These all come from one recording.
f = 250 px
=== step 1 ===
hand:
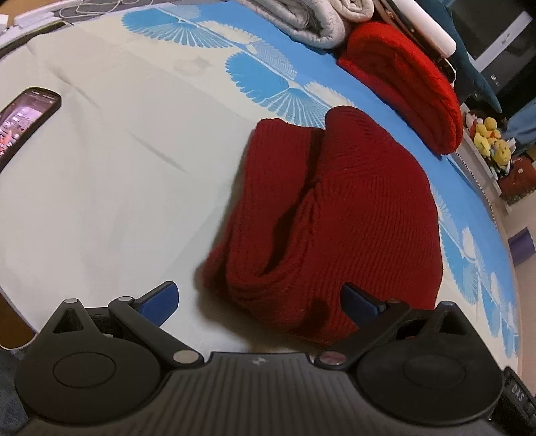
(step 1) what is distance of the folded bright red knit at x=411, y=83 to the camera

The folded bright red knit at x=411, y=83 has a depth from the camera of 23.6 inches.

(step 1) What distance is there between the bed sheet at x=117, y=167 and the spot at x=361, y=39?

The distance from the bed sheet at x=117, y=167 to the spot at x=361, y=39 is 30.7 inches.

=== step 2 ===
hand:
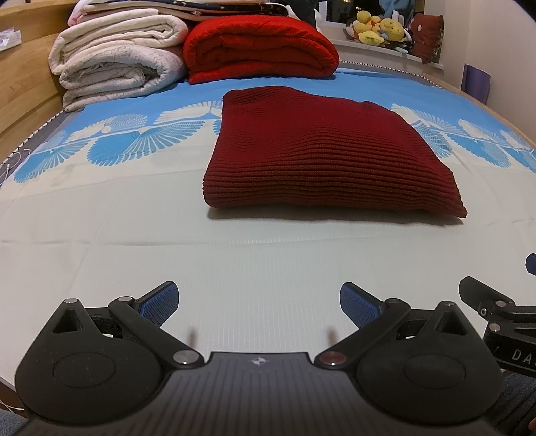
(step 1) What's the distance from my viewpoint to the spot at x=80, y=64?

Looking through the camera, the spot at x=80, y=64 is about 9.0 inches away.

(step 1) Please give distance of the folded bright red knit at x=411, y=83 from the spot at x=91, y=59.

The distance separating the folded bright red knit at x=411, y=83 and the spot at x=91, y=59 is roughly 33.3 inches.

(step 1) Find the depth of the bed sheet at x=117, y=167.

The bed sheet at x=117, y=167 appears at a camera distance of 8.0 inches.

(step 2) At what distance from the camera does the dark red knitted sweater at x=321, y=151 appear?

The dark red knitted sweater at x=321, y=151 appears at a camera distance of 9.2 inches.

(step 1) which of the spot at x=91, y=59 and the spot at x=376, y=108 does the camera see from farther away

Comparing the spot at x=91, y=59 with the spot at x=376, y=108, the object at greater depth is the spot at x=376, y=108.

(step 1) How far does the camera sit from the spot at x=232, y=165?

The spot at x=232, y=165 is at a depth of 10.5 inches.

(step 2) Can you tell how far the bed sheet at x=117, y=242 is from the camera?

The camera is separated from the bed sheet at x=117, y=242 by 9.9 inches.

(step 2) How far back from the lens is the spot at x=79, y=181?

As far as I can tell, the spot at x=79, y=181 is 13.7 inches from the camera.

